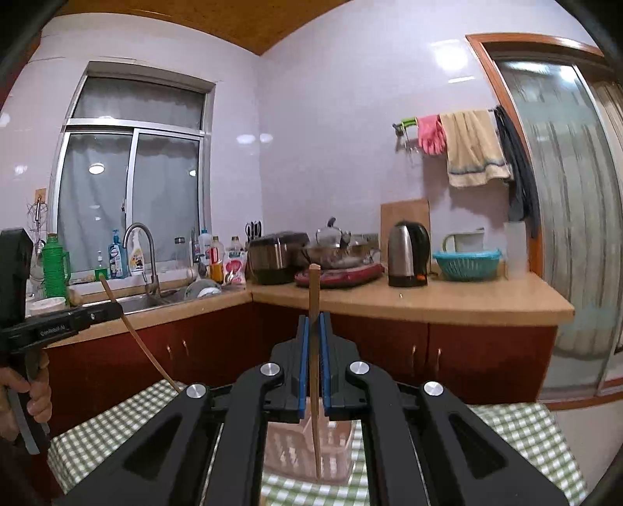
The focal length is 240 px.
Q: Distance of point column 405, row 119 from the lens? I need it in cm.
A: That's 96.3 centimetres.
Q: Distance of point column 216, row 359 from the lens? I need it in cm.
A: That's 85.4 centimetres.
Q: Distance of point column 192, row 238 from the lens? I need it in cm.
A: That's 130.0 centimetres.
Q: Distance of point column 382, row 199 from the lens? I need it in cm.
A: That's 118.9 centimetres.
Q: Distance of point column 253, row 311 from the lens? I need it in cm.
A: That's 102.1 centimetres.
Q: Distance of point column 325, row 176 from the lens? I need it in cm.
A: That's 139.7 centimetres.
